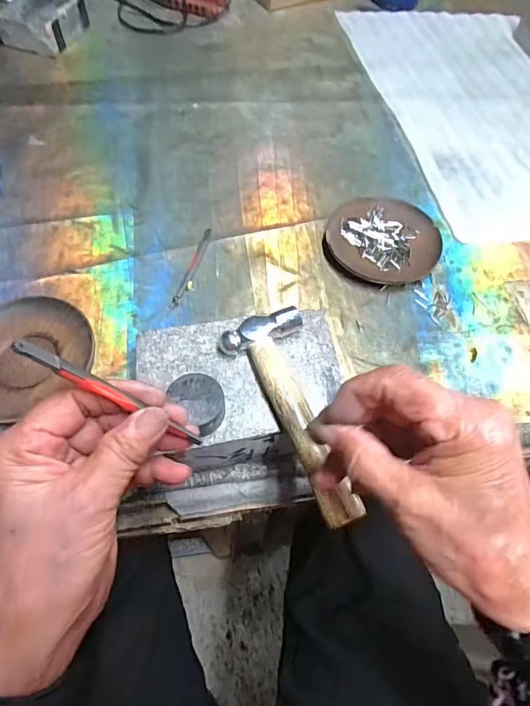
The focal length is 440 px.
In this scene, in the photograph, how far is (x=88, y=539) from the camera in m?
0.18

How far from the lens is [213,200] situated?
1.585ft

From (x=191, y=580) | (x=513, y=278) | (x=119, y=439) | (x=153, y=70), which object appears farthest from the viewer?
(x=191, y=580)

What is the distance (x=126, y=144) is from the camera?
1.697 feet

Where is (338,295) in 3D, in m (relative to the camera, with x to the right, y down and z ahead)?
(0.072, -0.055, 0.424)

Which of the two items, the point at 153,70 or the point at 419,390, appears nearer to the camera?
the point at 419,390

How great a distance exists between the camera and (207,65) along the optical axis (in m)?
0.61

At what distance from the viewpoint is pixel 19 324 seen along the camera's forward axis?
0.38 meters

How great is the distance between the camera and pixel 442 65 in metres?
0.63

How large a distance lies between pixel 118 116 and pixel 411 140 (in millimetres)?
366

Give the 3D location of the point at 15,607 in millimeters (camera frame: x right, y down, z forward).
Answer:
(-94, 96, 165)

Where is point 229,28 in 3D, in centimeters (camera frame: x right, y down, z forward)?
(-5.4, -48.5, 65.4)

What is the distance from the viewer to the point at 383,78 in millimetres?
609

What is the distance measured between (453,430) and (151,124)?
52.6cm

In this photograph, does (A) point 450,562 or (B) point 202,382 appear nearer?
(A) point 450,562

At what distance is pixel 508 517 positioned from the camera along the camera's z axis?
17.1 cm

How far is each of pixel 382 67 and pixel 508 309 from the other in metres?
0.42

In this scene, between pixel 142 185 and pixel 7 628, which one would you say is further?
pixel 142 185

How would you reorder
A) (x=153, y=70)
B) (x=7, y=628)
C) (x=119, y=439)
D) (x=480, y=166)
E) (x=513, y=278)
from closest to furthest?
1. (x=7, y=628)
2. (x=119, y=439)
3. (x=513, y=278)
4. (x=480, y=166)
5. (x=153, y=70)

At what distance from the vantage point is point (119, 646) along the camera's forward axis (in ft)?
1.08

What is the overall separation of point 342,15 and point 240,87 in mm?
256

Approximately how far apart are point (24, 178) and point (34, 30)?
0.808ft

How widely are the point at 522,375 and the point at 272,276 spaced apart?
0.25 m
